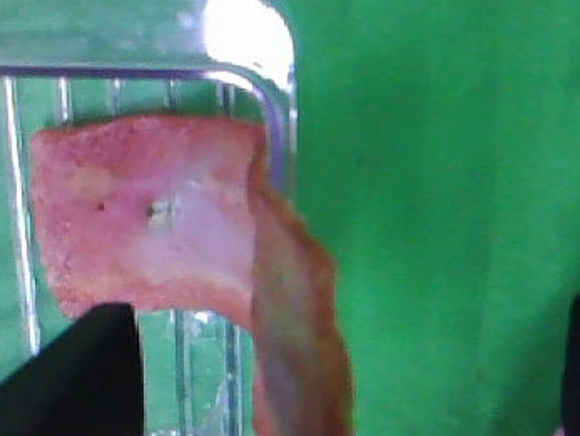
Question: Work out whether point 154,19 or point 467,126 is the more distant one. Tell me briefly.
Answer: That's point 467,126.

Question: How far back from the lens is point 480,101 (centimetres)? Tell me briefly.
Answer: The depth is 16.5 cm.

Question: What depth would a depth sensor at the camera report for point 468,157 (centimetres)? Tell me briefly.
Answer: Roughly 16.9 cm from the viewpoint.

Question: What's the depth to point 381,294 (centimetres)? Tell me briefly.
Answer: Looks like 18.2 cm.

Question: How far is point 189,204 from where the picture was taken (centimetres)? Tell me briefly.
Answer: The camera is 17.4 cm from point 189,204.

